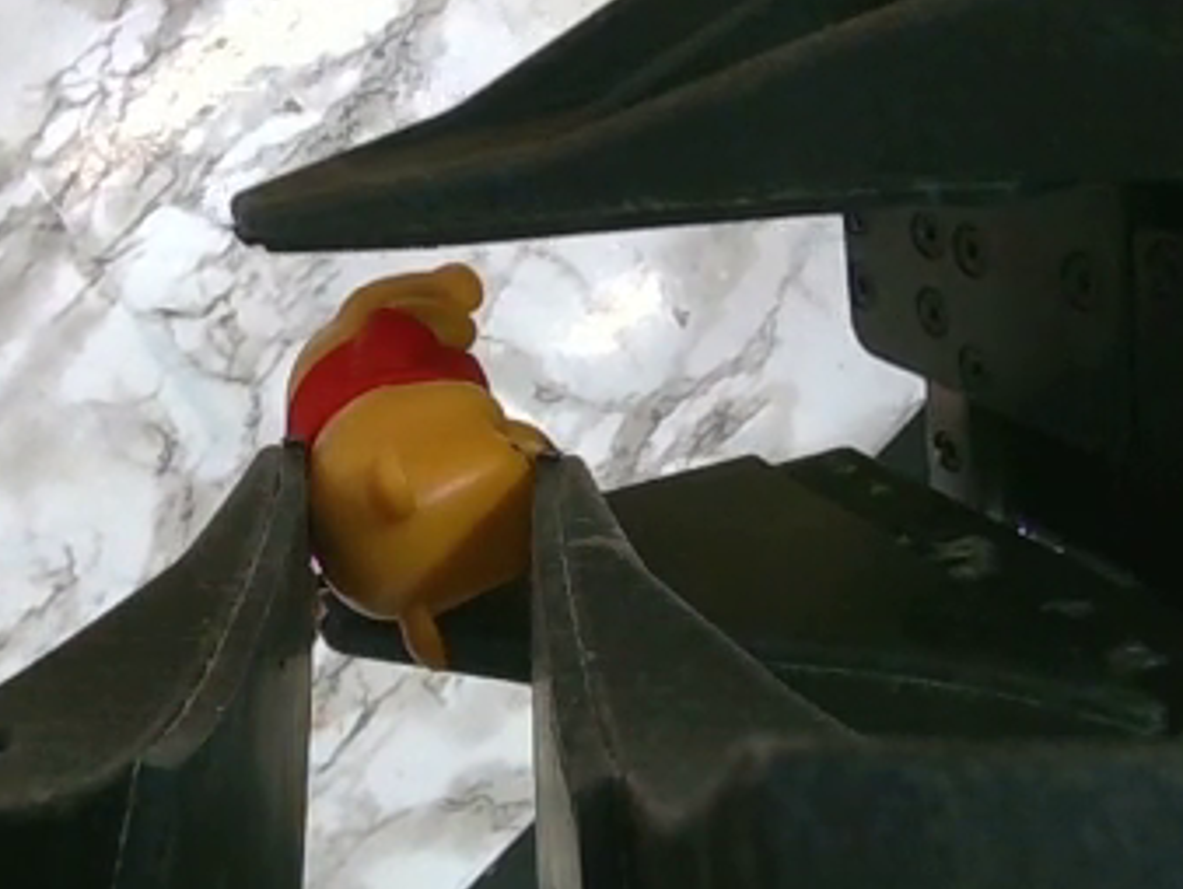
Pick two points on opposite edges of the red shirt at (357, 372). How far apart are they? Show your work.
Physical size ~ 1.8 cm
Endpoints: (294, 393), (447, 343)
Size in pixels = sqrt((447 - 294)**2 + (393 - 343)**2) = 161 px
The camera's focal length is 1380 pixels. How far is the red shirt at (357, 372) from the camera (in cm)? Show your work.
Distance = focal length * physical size / size in pixels = 1380 * 1.8 / 161 = 15.4 cm
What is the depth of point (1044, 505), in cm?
16.9
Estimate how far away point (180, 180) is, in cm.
50.4
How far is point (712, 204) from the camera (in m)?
0.126
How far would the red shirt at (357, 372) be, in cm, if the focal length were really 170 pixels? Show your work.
Distance = focal length * physical size / size in pixels = 170 * 1.8 / 161 = 1.9 cm
